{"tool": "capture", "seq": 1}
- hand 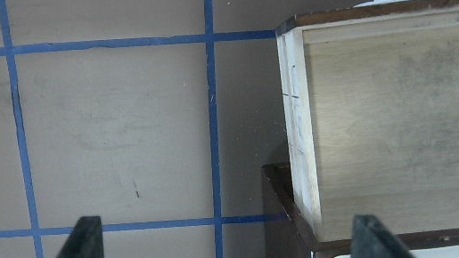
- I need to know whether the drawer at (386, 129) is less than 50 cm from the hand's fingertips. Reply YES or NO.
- YES
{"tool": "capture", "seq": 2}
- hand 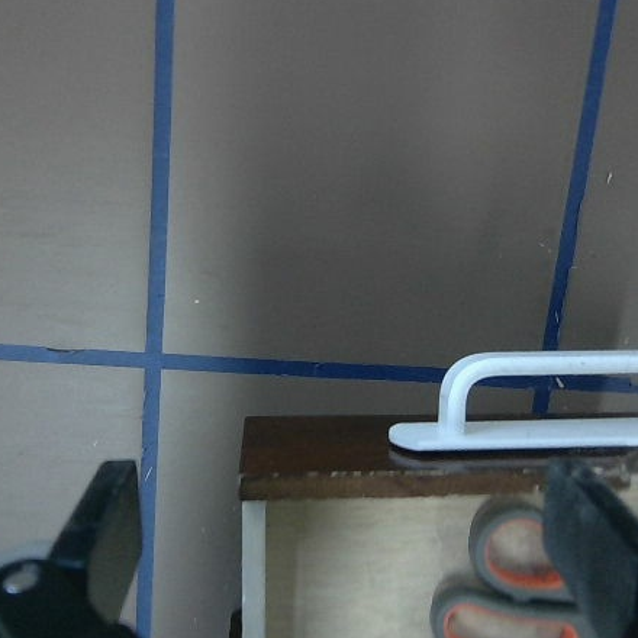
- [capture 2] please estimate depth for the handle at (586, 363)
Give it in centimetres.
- 26.7 cm
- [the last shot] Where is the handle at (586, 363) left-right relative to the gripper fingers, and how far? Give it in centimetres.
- 10.2 cm to the right
